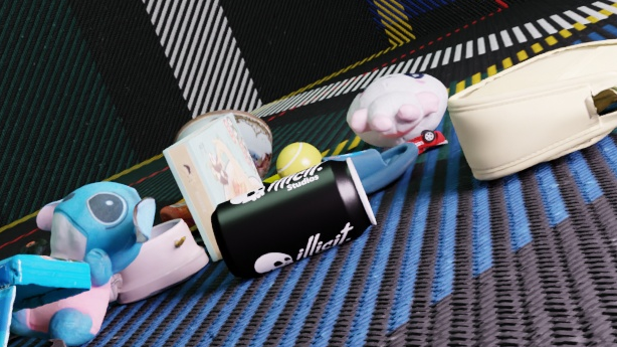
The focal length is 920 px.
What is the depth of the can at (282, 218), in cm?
89.8
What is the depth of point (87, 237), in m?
0.910
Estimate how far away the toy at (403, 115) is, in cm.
122.8
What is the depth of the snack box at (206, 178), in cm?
113.4
